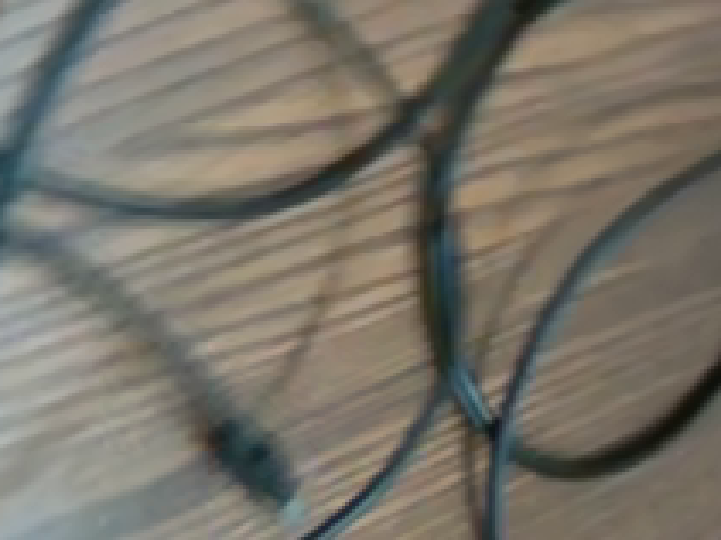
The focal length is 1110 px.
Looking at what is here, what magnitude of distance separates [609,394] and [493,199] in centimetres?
7.3

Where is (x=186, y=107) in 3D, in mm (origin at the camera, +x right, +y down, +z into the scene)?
(-38, -35, 238)

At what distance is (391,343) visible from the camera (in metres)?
0.281

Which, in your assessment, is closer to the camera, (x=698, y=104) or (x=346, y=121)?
(x=346, y=121)

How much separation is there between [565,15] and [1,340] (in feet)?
0.558

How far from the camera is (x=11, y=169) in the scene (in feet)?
0.702

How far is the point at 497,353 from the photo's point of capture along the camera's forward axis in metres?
0.303

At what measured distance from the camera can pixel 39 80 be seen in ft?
0.708

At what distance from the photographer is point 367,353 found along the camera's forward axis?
276 mm

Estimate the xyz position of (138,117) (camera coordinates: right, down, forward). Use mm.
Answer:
(-47, -32, 231)

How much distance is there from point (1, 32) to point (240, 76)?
0.185ft

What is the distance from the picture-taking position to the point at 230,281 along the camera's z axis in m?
0.249

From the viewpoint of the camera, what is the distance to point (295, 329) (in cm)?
26.2

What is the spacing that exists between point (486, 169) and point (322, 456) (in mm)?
83

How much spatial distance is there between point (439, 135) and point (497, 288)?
4.5 centimetres

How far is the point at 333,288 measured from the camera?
0.268 meters

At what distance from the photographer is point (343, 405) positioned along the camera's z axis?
0.273 meters

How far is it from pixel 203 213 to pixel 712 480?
0.200 metres

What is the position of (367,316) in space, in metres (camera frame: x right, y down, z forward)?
(0.000, 0.011, 0.275)
